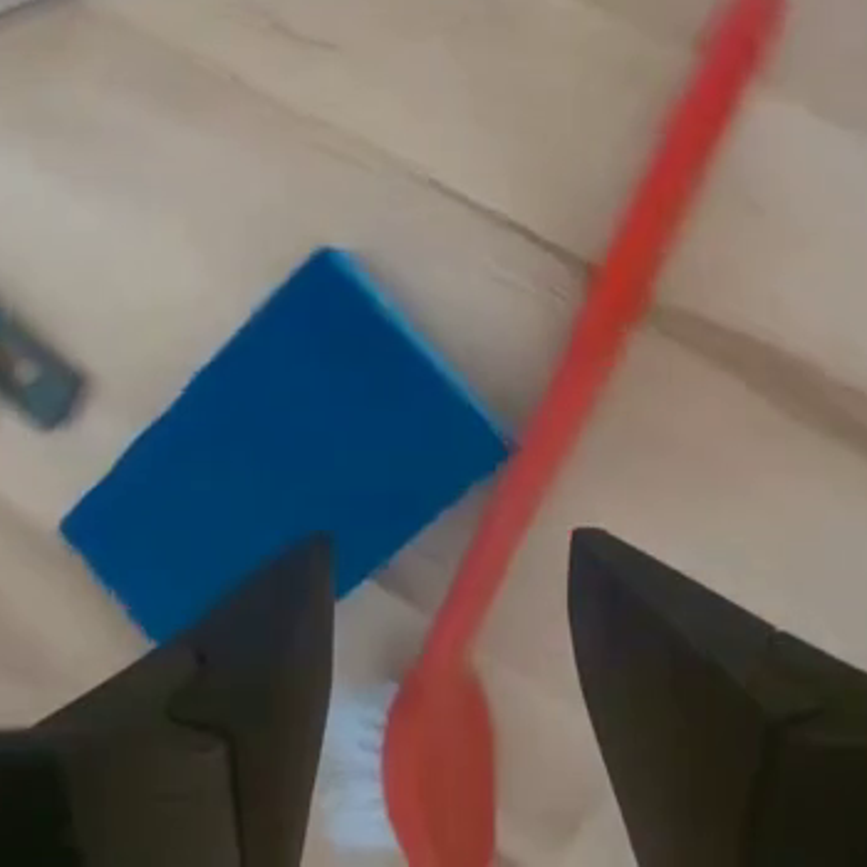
If the image were mirrored left-to-right, which side would the dark-blue sponge @ x=283, y=447 be on relative to the red brush @ x=603, y=348, right or left?
(A) left
(B) right
B

Suppose something hits the dark-blue sponge @ x=283, y=447 on the side next to the red brush @ x=603, y=348. Does the dark-blue sponge @ x=283, y=447 move left or right in the image?
(A) right
(B) left
B

